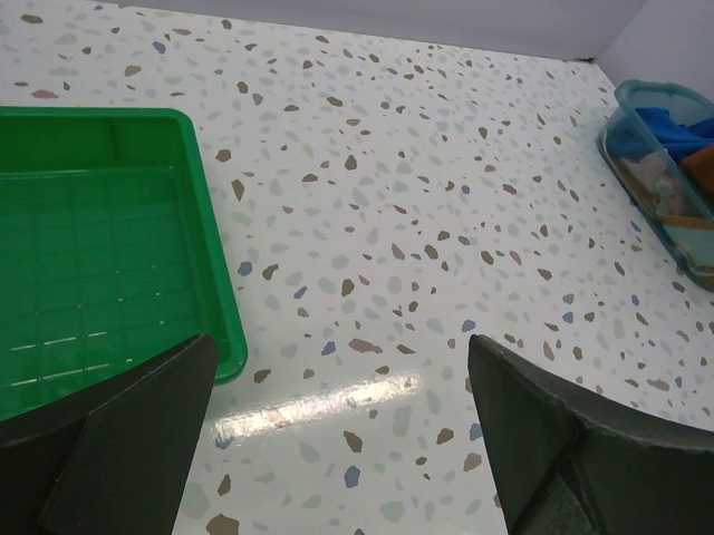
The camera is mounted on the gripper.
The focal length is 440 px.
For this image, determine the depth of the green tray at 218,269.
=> The depth is 31.4 centimeters.
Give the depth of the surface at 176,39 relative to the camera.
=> About 51.1 centimeters from the camera.
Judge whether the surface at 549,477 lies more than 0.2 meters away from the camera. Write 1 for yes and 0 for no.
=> 0
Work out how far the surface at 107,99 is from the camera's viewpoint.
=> 43.4 centimeters or so.
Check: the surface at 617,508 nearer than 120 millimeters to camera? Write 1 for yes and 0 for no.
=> 1
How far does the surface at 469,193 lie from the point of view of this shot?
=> Depth: 53.9 centimeters.
